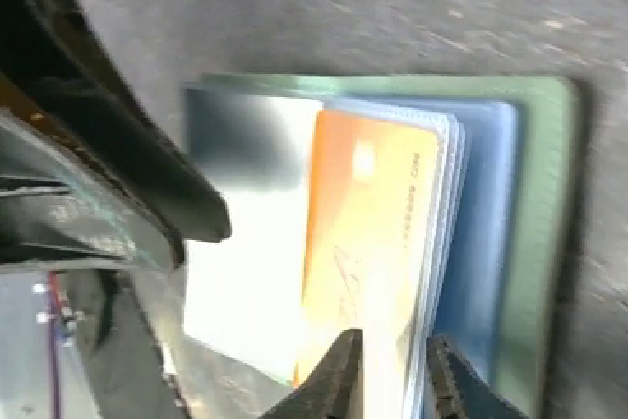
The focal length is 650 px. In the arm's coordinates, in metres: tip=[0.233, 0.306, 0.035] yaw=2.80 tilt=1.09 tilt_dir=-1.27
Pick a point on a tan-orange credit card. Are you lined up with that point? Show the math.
Tan-orange credit card: pixel (374, 165)
Spot straight below the gripper: (416, 341)
Offset right in the image: about -0.013 m
Offset up in the image: about 0.043 m
Image right, in the arm's axes = (cos(yaw), sin(yaw)) = (cos(2.80), sin(2.80)) = (-0.942, 0.335)
Image up, in the arm's axes = (-sin(yaw), cos(yaw)) = (-0.335, -0.942)
Move = offset right * image right + offset up * image up = -0.013 * (-0.942, 0.335) + 0.043 * (-0.335, -0.942) = (-0.002, -0.045) m
Goal = tip + move = (0.233, 0.306) + (-0.002, -0.045) = (0.231, 0.261) m
Length of the move = sqrt((-0.002)^2 + (-0.045)^2) = 0.045 m
Lined up (within 0.02 m)? 0.045 >= 0.02, so no
